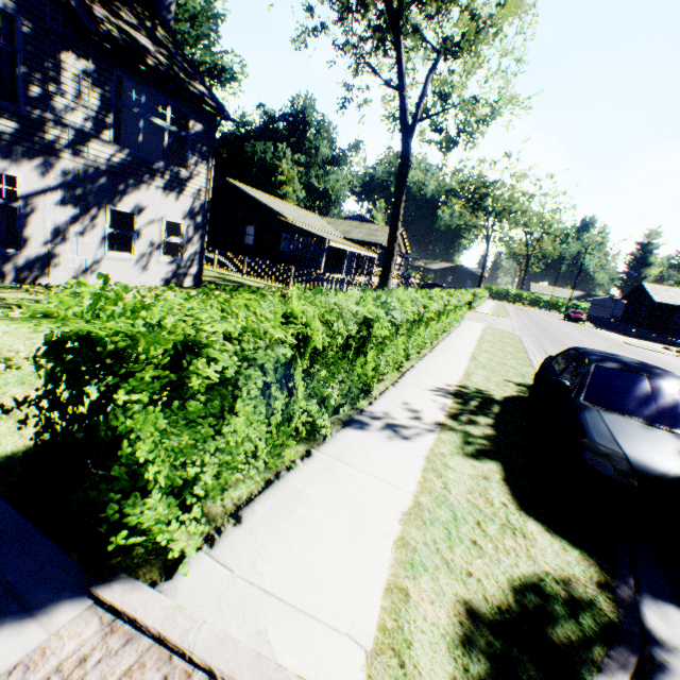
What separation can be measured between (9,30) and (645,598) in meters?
15.1

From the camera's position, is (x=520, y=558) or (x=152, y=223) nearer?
(x=520, y=558)

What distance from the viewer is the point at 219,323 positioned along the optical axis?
85.4 inches

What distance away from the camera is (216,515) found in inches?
111

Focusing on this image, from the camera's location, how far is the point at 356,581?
247cm

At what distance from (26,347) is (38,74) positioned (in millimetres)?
7859

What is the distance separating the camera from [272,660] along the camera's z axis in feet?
6.24

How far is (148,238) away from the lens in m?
12.2

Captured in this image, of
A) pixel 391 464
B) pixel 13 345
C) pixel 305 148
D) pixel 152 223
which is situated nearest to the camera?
pixel 391 464

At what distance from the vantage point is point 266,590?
229 cm

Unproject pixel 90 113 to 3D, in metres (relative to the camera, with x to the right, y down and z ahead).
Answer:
(-7.09, -6.46, 9.68)

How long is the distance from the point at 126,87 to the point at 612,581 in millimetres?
21419

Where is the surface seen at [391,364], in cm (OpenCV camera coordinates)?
(100, 48, 658)

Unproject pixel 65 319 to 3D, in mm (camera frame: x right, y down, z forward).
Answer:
(-1543, -116, 1910)

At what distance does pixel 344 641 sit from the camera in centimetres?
206

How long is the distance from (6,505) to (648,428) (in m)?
6.35

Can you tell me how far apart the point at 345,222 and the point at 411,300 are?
112 ft

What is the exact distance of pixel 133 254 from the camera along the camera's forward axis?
11.9 meters

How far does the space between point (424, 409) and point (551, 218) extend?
92335 mm

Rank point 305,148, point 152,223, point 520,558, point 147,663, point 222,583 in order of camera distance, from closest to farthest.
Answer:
point 147,663 < point 222,583 < point 520,558 < point 152,223 < point 305,148

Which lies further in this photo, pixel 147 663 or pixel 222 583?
pixel 222 583

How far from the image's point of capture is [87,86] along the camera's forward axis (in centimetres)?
948

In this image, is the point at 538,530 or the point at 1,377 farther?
the point at 1,377
